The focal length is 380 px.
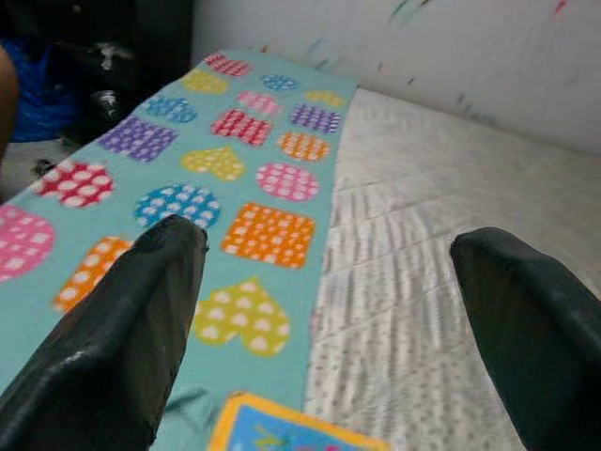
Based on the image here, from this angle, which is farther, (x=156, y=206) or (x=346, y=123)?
(x=346, y=123)

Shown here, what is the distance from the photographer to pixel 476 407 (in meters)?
0.468

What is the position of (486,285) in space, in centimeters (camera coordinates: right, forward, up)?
(4.2, 8.6, -1.4)

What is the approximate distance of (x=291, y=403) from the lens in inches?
16.61

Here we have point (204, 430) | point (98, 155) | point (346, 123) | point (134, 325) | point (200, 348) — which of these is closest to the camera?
point (134, 325)

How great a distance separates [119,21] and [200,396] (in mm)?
993

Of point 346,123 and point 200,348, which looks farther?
point 346,123

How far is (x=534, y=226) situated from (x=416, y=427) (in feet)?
1.967

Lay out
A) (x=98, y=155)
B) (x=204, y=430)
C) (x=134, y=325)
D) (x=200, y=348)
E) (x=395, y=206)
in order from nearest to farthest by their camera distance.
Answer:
1. (x=134, y=325)
2. (x=204, y=430)
3. (x=200, y=348)
4. (x=98, y=155)
5. (x=395, y=206)

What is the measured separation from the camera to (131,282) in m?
0.065

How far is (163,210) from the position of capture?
61.9cm

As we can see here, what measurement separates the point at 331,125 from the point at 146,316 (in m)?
0.992

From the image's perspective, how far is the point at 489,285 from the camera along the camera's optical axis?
84 millimetres

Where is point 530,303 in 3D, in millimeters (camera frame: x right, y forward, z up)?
(42, 69, -15)

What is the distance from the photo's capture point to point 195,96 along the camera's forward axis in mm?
953

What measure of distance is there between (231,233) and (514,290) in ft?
1.840

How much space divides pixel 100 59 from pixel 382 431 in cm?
115.0

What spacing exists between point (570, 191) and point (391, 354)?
2.750 ft

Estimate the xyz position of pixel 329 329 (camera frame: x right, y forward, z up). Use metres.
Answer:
(0.039, 0.512, -0.142)

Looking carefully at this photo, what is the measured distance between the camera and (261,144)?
85.5 cm

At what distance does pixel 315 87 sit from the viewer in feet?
3.890

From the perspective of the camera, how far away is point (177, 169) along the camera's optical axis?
0.713 metres
